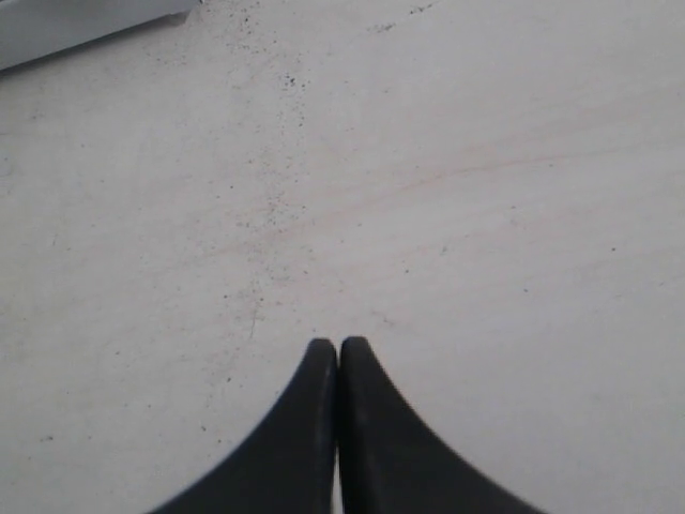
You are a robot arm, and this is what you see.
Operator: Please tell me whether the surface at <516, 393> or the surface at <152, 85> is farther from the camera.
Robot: the surface at <152, 85>
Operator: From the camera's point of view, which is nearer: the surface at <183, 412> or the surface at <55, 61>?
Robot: the surface at <183, 412>
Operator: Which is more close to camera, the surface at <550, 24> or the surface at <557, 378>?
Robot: the surface at <557, 378>
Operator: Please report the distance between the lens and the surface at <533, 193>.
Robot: 0.187 m
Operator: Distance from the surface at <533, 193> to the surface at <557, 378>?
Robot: 0.063 m
